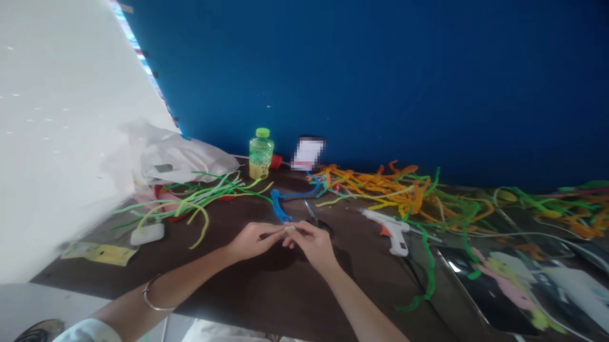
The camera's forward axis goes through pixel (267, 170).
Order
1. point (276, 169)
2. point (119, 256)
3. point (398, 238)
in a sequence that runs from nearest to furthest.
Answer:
1. point (119, 256)
2. point (398, 238)
3. point (276, 169)

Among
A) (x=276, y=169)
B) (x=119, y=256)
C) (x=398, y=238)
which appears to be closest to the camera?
(x=119, y=256)

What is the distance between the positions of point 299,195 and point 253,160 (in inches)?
7.16

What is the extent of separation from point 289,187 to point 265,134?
0.230 m

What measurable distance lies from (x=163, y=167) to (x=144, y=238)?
0.678 ft

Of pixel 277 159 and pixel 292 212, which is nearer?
pixel 292 212

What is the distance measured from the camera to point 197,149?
40.3 cm

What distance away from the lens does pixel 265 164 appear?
1.343 ft

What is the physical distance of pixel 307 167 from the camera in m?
0.514

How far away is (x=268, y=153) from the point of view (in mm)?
376

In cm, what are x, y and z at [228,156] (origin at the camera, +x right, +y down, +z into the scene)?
(-12.2, -5.9, 47.3)

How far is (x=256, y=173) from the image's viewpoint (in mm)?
446

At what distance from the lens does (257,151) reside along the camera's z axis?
1.196ft

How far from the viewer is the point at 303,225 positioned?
28.7 cm

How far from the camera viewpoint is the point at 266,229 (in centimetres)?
28.5

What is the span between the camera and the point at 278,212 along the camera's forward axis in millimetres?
371

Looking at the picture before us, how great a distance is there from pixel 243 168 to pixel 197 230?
0.275m

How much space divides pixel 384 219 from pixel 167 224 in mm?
519

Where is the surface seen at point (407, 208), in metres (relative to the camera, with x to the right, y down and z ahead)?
(0.391, 0.142, 0.425)

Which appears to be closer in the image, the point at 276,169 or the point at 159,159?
the point at 159,159

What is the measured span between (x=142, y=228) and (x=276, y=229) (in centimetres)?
27.7

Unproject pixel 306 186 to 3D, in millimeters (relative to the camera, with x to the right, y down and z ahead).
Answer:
(123, 68, 477)
